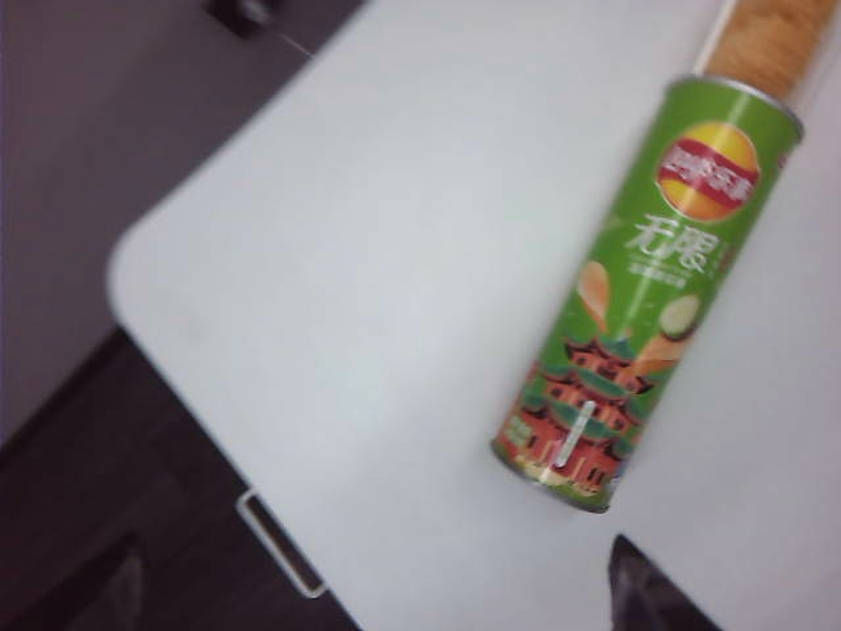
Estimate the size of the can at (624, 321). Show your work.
Real size ≈ 20.4 cm
Opposite edges: (540, 484), (748, 86)
Size in the image = √((748 - 540)² + (484 - 86)²) = 449 px
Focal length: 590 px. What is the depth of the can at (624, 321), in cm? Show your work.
Distance from the camera = focal length × real size / size in the image = 590 × 20.4 / 449 = 26.8 cm
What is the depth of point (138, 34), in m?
0.704
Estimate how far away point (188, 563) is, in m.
1.201
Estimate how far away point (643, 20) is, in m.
0.340
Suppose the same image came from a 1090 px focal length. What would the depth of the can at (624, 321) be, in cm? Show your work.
Distance from the camera = focal length × real size / size in the image = 1090 × 20.4 / 449 = 49.5 cm
